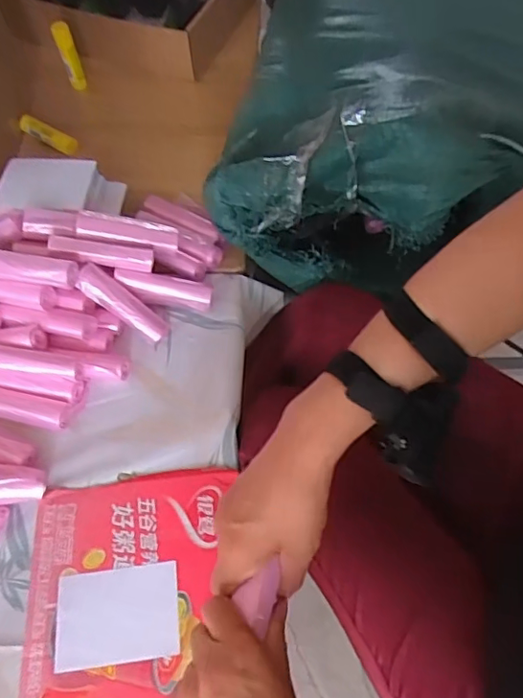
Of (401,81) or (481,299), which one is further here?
(401,81)

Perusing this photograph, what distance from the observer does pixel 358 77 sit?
78.4 centimetres

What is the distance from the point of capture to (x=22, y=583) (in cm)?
52.2

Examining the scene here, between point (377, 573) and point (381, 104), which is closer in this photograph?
point (377, 573)

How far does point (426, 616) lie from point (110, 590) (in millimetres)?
285

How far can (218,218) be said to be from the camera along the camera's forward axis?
69.0cm

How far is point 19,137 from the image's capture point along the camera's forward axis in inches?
33.29

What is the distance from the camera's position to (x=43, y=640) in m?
0.491

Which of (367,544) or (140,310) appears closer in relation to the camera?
(367,544)

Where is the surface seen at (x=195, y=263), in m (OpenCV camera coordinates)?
(-0.082, -0.107, 0.680)

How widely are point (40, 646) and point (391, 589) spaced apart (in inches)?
12.43

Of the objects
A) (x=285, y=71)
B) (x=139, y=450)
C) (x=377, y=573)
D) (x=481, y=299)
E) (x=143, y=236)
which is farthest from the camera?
(x=285, y=71)

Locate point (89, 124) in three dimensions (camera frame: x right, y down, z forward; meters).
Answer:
(-0.274, -0.358, 0.868)

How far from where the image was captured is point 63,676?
1.563 ft

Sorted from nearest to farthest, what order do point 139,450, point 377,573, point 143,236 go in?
1. point 377,573
2. point 139,450
3. point 143,236

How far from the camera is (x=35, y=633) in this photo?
0.494 meters

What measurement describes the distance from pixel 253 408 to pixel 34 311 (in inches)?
10.67

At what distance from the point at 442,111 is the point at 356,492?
1.390 feet

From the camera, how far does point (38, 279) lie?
0.601 meters

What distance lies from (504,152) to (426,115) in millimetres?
93

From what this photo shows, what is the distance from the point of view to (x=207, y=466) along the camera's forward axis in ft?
1.872

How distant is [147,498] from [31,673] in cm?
17.6

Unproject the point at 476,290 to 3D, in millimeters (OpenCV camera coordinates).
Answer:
(141, -39, 356)
